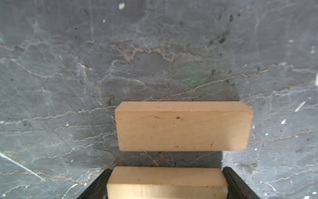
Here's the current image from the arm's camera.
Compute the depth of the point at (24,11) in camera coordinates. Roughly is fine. 8 centimeters.
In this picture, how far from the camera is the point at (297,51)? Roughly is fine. 7 centimeters.
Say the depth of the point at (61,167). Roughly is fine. 11 centimeters.
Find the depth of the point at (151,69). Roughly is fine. 8 centimeters.
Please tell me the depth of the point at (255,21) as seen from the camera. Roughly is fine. 7 centimeters.
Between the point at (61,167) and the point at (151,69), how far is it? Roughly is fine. 10 centimeters.
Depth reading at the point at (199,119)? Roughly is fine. 7 centimeters.
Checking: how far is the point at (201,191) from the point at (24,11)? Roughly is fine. 13 centimeters.
